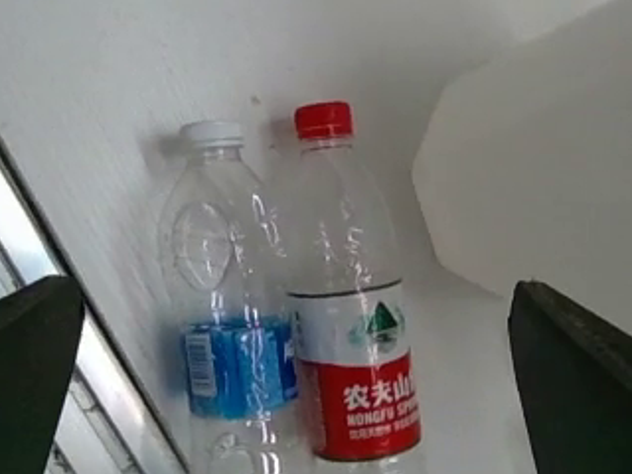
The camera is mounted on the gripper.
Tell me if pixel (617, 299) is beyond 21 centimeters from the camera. Yes.
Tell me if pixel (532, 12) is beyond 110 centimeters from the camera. No.
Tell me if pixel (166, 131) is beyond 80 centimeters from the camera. No.
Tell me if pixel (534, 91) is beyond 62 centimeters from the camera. No.
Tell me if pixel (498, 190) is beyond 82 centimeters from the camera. No.
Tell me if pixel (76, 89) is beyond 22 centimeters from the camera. Yes.
